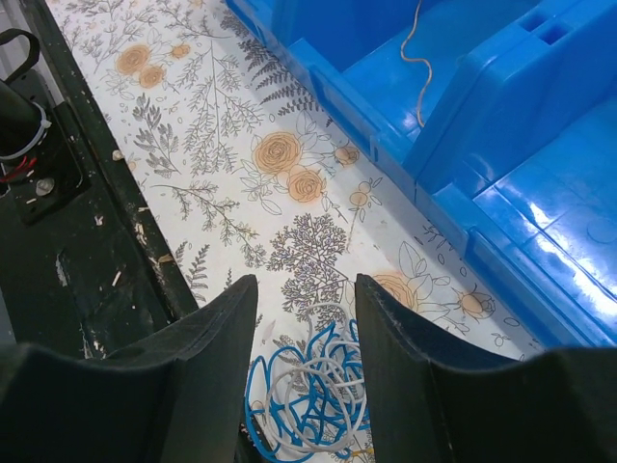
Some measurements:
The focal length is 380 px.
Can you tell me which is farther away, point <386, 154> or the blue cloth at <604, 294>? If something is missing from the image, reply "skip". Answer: skip
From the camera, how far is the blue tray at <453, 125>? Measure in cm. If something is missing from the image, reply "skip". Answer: 17.9 cm
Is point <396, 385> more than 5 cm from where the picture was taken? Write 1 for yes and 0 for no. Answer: 1
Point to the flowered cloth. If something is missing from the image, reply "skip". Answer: <222, 174>
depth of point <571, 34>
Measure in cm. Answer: 15.6 cm
